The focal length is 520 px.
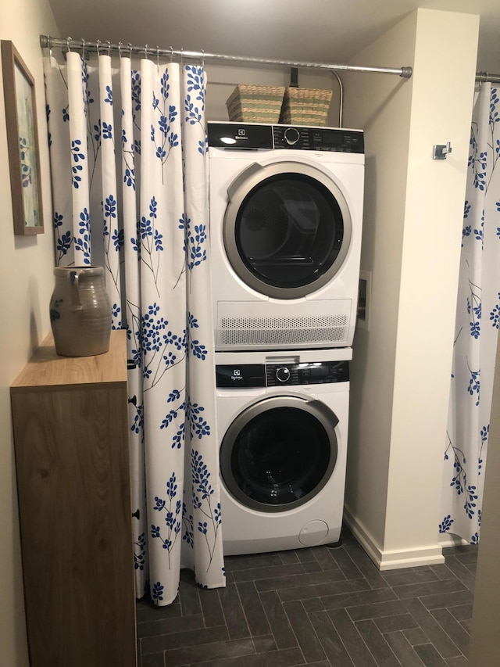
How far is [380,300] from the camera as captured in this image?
2.30 m

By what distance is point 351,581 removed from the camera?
2.22m

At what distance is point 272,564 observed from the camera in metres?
2.35

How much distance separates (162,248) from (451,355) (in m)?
1.30

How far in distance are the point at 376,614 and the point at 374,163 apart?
6.19ft

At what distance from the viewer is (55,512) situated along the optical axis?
4.01 ft

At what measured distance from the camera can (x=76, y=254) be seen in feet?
6.07

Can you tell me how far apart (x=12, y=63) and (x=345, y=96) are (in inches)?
73.3

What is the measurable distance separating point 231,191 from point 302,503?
1.42 metres

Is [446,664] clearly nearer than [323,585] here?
Yes

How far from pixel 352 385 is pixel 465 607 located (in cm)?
105

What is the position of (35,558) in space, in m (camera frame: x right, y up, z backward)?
(-0.51, -0.53, -1.22)

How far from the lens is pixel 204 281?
6.57 ft

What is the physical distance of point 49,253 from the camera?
1.82 m

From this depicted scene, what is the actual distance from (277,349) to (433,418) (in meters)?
0.74

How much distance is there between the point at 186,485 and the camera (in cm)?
221

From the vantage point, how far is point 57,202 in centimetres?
190

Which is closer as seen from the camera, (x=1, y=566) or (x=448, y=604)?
(x=1, y=566)

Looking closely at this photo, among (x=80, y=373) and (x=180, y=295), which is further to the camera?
(x=180, y=295)

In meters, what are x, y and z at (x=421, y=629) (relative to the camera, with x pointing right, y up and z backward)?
(0.65, -1.12, -1.96)

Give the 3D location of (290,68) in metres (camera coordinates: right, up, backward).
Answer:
(0.20, 1.33, -2.62)

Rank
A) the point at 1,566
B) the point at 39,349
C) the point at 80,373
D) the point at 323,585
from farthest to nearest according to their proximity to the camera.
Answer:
the point at 323,585, the point at 39,349, the point at 80,373, the point at 1,566

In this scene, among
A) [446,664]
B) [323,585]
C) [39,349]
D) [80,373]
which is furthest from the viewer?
[323,585]
